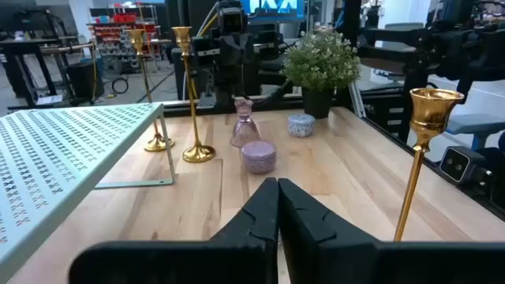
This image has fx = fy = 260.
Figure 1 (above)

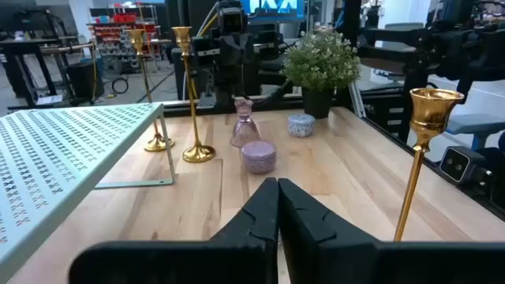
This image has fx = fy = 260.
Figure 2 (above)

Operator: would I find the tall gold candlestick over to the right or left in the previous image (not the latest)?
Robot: right
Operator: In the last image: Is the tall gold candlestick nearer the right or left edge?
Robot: right
